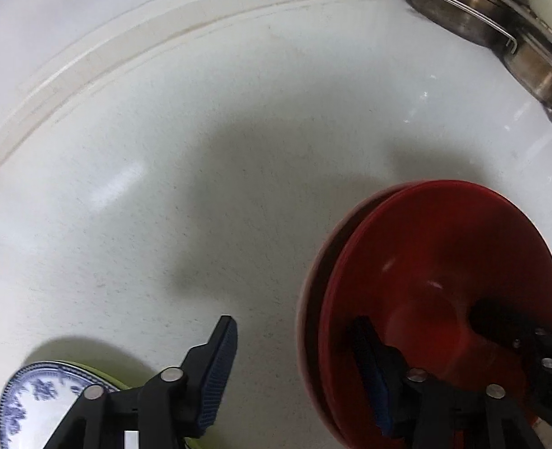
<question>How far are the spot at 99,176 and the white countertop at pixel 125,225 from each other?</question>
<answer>5.8 cm</answer>
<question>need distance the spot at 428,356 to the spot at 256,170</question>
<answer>15.7 cm</answer>
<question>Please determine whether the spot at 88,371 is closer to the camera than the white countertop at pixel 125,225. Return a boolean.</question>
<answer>true</answer>
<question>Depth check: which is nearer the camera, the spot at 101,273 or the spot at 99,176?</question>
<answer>the spot at 101,273</answer>
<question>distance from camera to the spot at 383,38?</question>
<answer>26.7 cm</answer>
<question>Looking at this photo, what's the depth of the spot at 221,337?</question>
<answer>9.7 cm</answer>
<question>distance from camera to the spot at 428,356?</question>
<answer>12.3 cm</answer>
